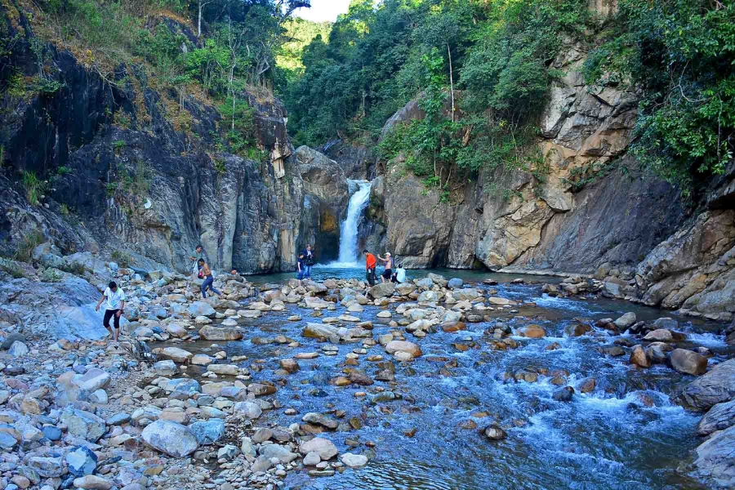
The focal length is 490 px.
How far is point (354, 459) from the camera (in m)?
6.133
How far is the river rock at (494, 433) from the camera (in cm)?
693.6
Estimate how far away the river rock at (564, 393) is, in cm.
820.3
